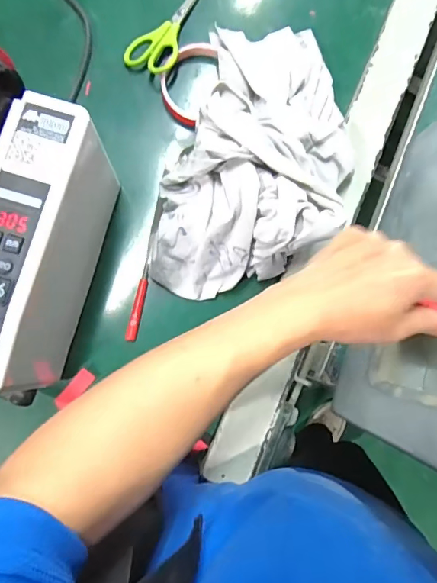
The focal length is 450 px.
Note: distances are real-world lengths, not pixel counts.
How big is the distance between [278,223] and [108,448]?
0.23m

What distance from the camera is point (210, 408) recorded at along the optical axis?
0.798 feet

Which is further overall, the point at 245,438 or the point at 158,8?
the point at 158,8

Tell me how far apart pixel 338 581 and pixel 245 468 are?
7.95 inches

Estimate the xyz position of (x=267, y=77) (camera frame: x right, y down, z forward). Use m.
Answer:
(0.049, -0.216, 0.446)

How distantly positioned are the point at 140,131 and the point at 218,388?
320 millimetres

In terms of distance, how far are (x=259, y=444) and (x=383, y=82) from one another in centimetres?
40.4

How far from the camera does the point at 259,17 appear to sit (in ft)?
1.60

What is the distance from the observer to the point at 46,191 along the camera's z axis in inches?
12.09

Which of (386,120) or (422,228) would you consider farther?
(386,120)

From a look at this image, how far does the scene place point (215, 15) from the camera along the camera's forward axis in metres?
0.48

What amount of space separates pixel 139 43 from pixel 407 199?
1.052 feet

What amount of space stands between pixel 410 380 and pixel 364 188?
0.20 metres

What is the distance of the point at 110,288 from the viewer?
456 millimetres

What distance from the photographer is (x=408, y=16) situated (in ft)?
1.61

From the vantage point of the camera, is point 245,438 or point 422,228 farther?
point 245,438

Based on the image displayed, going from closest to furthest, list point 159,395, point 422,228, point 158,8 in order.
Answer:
1. point 159,395
2. point 422,228
3. point 158,8

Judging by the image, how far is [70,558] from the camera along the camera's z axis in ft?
0.68

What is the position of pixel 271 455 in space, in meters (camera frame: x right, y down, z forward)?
(0.053, 0.162, 0.444)

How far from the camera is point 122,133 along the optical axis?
18.11 inches

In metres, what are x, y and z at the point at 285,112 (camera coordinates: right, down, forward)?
(0.065, -0.173, 0.430)

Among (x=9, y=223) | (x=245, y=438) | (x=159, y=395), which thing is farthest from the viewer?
(x=245, y=438)

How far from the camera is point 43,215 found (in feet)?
1.00
